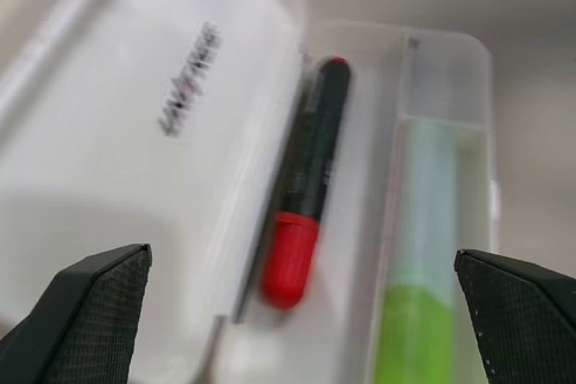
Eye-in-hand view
<question>The red marker at x=288, y=268 — depth? Answer in a sentence.</question>
<answer>It's roughly 0.173 m from the lens.</answer>
<question>Any idea how wide the red marker at x=288, y=268 is? Tell me briefly.</question>
<answer>roughly 0.017 m</answer>
